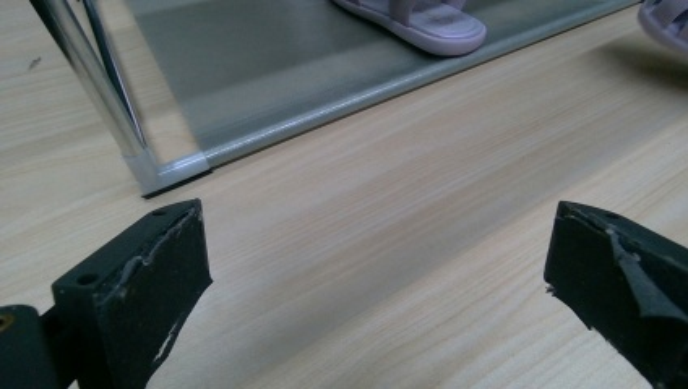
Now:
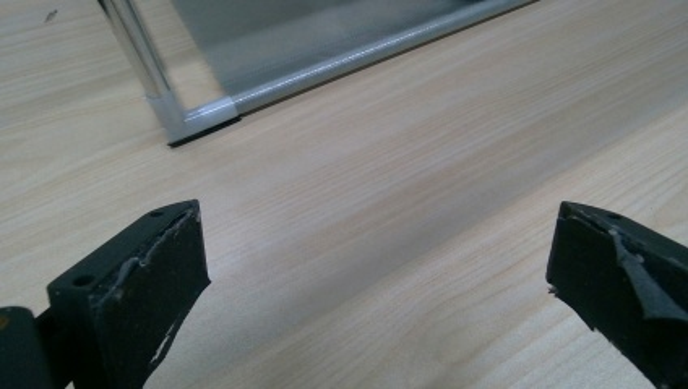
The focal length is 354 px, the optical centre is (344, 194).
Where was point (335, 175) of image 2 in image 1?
[297, 228]
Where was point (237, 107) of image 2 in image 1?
[209, 161]
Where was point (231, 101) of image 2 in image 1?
[202, 156]
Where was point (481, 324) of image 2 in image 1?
[422, 372]
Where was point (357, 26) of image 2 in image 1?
[325, 82]
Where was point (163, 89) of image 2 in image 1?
[138, 149]
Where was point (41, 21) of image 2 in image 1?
[25, 69]
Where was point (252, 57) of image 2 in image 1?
[226, 110]
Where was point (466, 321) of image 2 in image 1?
[409, 369]
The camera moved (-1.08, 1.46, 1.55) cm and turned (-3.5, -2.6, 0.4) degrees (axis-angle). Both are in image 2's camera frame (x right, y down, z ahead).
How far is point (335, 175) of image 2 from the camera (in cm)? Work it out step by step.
In image 1: (297, 228)
Lens distortion: small
With the camera's turn undone = (297, 228) rotated by (3.5, 2.6, -0.4) degrees = (314, 206)
Parallax in y = 206 − 175 = 31 px
Pixels from centre = 206 − 194 = 12 px
Depth = (focal length × move down − pixels from centre × move ahead) / parallax = (354 × 1.46 − 12 × 1.55) / 31 = (516.84 − 18.6) / 31 = 498.24 / 31 = 16.1 cm
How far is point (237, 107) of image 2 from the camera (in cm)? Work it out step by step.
In image 1: (209, 161)
Lens distortion: small
With the camera's turn undone = (209, 161) rotated by (3.5, 2.6, -0.4) degrees = (226, 141)
Parallax in y = 141 − 107 = 34 px
Pixels from centre = 141 − 194 = -53 px
Depth = (focal length × move down − pixels from centre × move ahead) / parallax = (354 × 1.46 − (-53) × 1.55) / 34 = (516.84 − (-82.15)) / 34 = 598.99 / 34 = 17.6 cm
